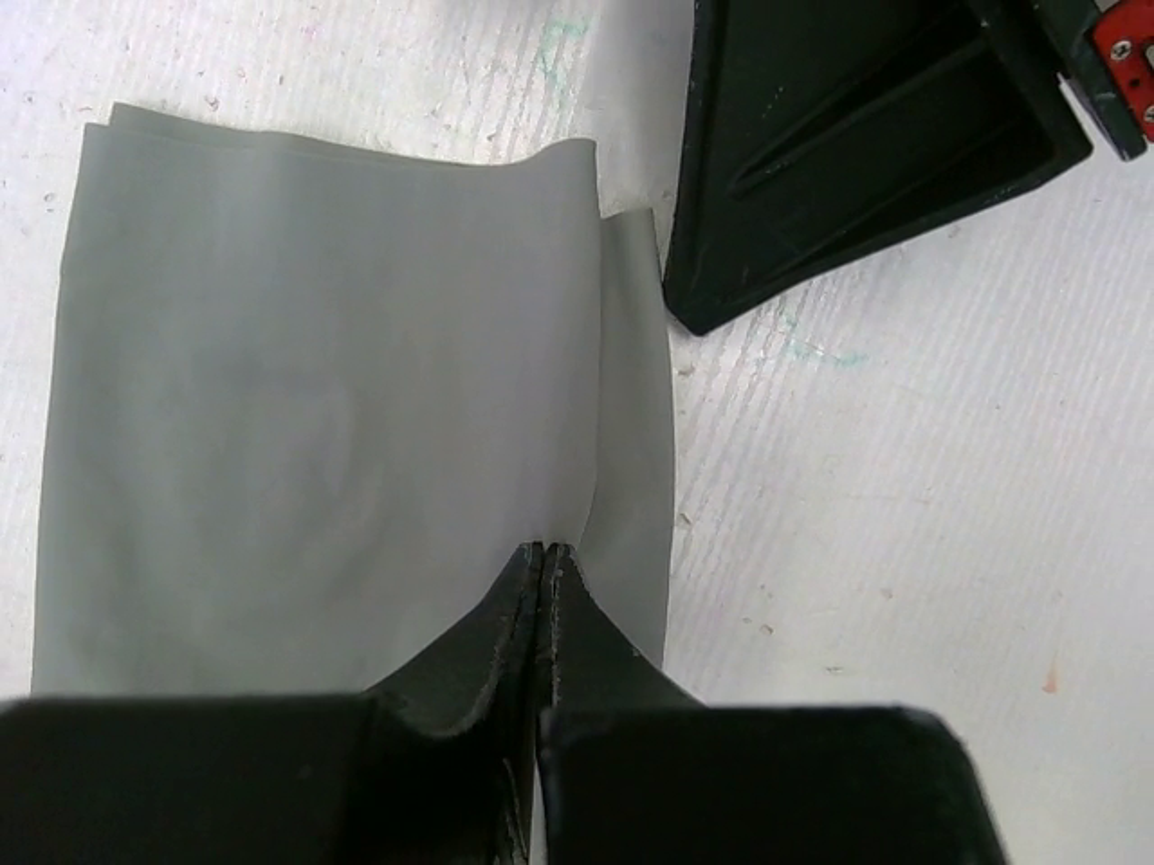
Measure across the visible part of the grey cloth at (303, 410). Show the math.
Actual size ≈ 14.7 cm
Endpoints: (52, 398), (671, 428)
Size in the image = √((671 − 52)² + (428 − 398)²) = 620 px
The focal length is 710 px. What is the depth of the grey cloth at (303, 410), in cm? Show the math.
Distance from the camera = focal length × actual size / size in the image = 710 × 14.7 / 620 = 16.8 cm
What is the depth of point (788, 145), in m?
0.122
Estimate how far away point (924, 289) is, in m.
0.169
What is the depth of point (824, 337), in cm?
17.0
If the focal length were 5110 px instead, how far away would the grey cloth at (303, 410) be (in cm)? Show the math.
Distance from the camera = focal length × actual size / size in the image = 5110 × 14.7 / 620 = 121.2 cm
